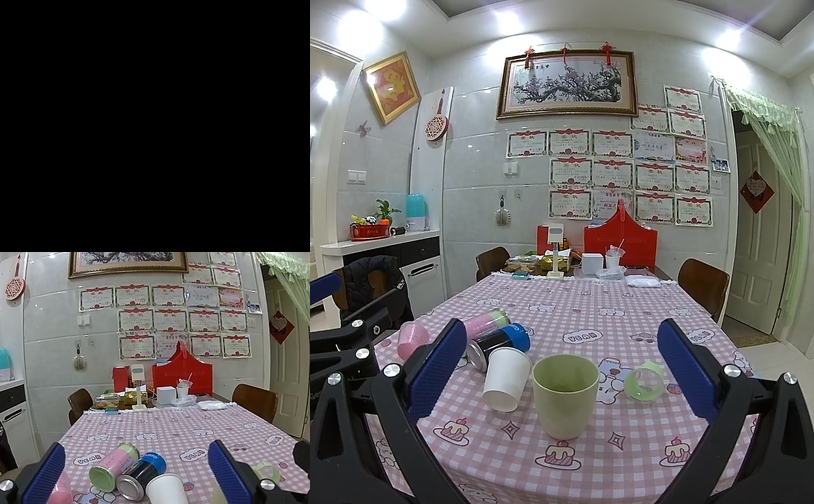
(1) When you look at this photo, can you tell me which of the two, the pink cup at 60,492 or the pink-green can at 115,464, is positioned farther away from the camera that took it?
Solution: The pink-green can
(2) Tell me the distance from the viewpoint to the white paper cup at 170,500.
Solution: 0.28 m
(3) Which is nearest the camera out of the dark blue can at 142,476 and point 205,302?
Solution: The dark blue can at 142,476
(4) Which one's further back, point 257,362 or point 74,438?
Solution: Point 257,362
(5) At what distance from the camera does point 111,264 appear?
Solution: 1.41 m
